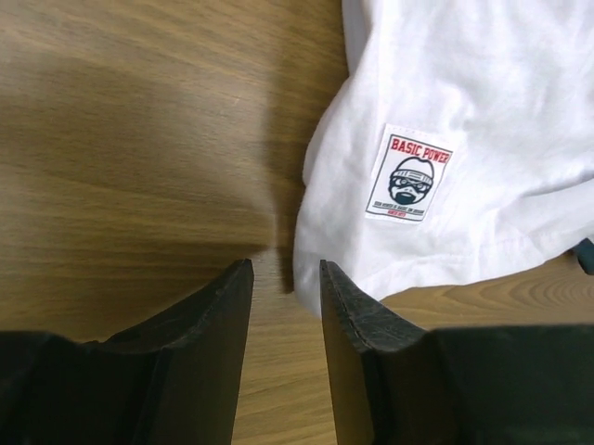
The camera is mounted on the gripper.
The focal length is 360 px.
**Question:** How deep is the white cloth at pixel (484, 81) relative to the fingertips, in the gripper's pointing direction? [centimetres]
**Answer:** I'd say 5.6 cm.

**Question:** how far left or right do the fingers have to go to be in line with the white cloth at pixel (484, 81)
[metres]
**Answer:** 0.081 m to the right.

